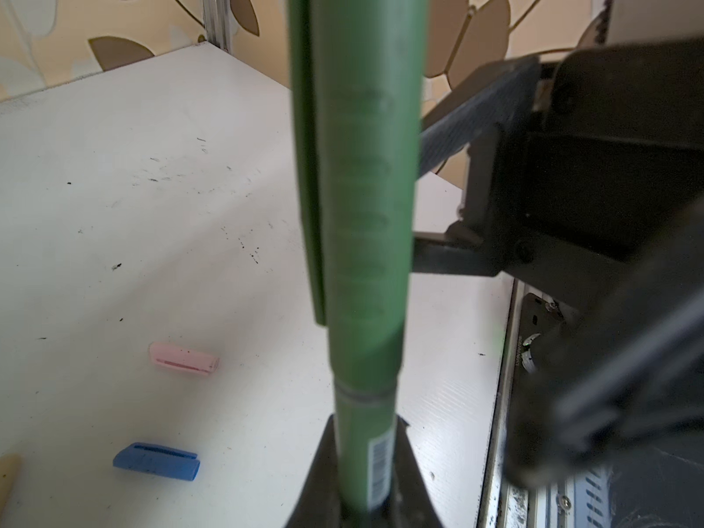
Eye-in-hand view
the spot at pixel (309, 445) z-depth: 267 millimeters
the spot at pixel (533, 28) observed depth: 410 millimeters
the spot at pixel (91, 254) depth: 317 millimeters
